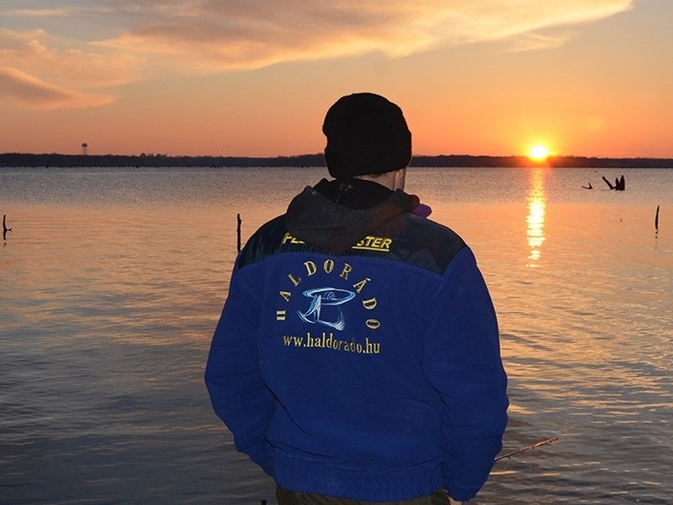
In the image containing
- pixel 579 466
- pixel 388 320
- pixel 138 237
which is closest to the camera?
pixel 388 320

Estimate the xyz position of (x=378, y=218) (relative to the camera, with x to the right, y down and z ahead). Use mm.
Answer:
(175, -144, 3838)

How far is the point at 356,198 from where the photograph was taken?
156 inches

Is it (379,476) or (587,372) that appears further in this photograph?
(587,372)

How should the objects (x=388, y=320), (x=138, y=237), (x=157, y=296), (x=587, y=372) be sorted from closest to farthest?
1. (x=388, y=320)
2. (x=587, y=372)
3. (x=157, y=296)
4. (x=138, y=237)

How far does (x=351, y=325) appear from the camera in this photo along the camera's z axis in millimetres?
3810

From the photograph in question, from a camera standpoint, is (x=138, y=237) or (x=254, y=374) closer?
(x=254, y=374)

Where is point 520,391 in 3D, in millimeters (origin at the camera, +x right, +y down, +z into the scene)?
(4210, 3197, 20750)

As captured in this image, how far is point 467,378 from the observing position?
3.75 metres

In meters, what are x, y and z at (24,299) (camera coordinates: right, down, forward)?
(-12.63, 1.88, 34.98)

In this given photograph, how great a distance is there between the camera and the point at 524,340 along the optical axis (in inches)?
1068

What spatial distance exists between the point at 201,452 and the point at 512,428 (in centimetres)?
617

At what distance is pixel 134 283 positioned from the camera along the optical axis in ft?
133

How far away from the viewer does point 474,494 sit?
3.85m

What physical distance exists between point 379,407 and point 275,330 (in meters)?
0.59

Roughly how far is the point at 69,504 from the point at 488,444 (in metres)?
10.5

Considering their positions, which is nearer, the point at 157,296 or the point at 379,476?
the point at 379,476

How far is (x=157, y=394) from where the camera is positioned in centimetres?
2005

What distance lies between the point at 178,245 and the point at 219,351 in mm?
56300

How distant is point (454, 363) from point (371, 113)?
3.85ft

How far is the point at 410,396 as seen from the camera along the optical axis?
3824mm

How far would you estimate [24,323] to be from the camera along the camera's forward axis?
29590mm

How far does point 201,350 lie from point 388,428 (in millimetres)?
21912
